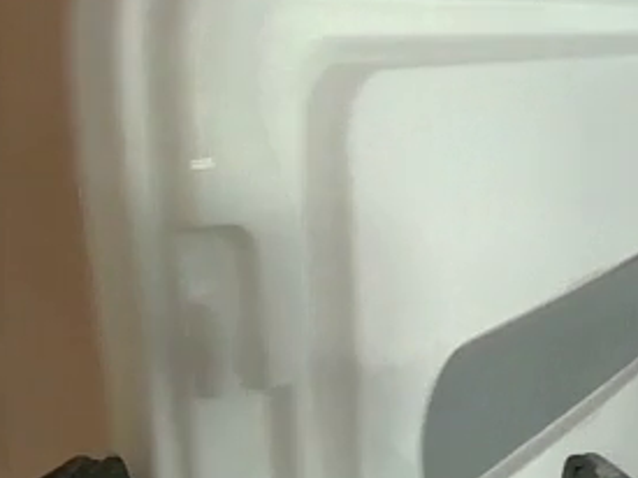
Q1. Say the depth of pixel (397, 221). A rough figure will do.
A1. approximately 19 centimetres

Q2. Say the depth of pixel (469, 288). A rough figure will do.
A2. approximately 21 centimetres

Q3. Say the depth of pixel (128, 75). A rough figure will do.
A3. approximately 14 centimetres

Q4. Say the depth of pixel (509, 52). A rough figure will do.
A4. approximately 22 centimetres

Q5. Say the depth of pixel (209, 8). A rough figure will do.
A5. approximately 14 centimetres

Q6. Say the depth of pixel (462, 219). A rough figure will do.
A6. approximately 21 centimetres

